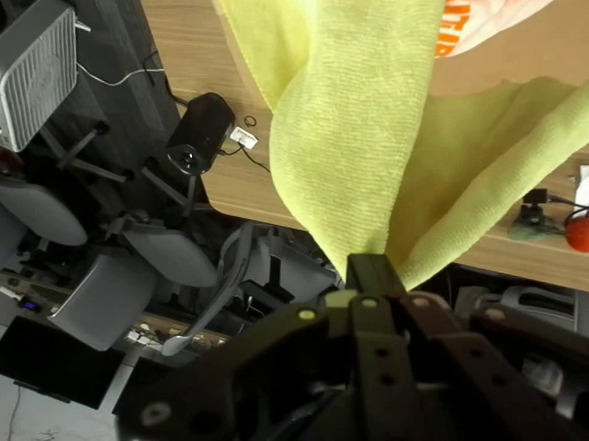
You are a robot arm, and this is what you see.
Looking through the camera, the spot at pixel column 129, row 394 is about 2.85 m away.
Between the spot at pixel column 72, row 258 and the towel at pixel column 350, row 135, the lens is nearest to the towel at pixel column 350, row 135.
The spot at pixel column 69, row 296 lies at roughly 2.25 m from the camera.
